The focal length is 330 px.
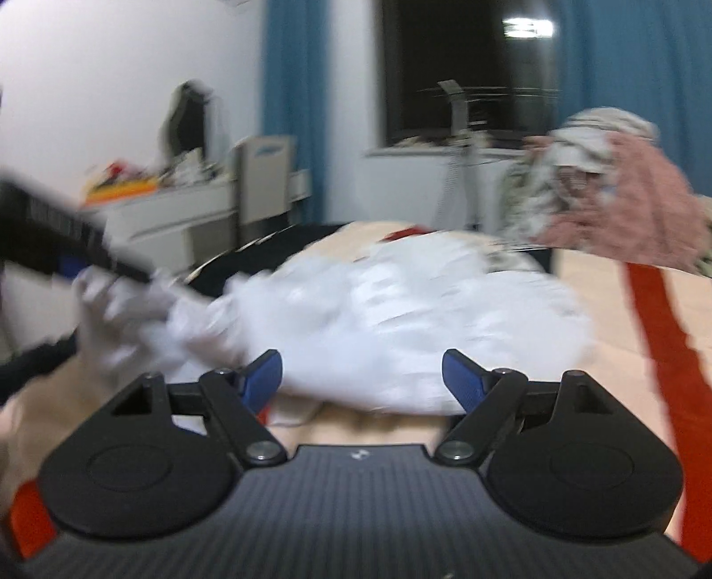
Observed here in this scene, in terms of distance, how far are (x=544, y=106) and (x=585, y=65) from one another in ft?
1.168

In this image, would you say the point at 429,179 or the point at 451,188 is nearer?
the point at 451,188

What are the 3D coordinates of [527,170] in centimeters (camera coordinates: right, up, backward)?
(66.8, 42.9, -117.5)

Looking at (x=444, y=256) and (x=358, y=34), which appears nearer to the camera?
(x=444, y=256)

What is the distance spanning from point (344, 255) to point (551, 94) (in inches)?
63.06

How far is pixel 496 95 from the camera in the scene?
4.881 feet

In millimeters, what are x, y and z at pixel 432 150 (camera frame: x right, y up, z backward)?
(369, 659, -1621)

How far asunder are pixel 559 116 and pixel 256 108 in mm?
1769

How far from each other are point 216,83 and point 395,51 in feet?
3.459

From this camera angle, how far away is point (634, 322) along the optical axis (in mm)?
302

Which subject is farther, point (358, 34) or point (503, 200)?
point (358, 34)

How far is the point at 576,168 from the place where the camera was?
35.61 inches

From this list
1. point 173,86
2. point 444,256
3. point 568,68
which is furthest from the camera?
point 173,86

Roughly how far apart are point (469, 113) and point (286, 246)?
1.088 meters

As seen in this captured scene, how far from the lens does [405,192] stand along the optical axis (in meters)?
1.766

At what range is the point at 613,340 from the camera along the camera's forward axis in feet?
0.893

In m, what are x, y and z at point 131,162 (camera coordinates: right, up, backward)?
(-1.051, 0.518, -1.171)

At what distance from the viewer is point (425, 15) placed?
1464 mm

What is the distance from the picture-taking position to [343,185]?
1950mm

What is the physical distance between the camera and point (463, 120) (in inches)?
49.59

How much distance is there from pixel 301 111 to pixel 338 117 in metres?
0.224

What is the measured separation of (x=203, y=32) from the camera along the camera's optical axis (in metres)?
1.311

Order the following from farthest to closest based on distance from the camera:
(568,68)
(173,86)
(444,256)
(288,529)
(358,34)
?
(358,34) → (173,86) → (568,68) → (444,256) → (288,529)
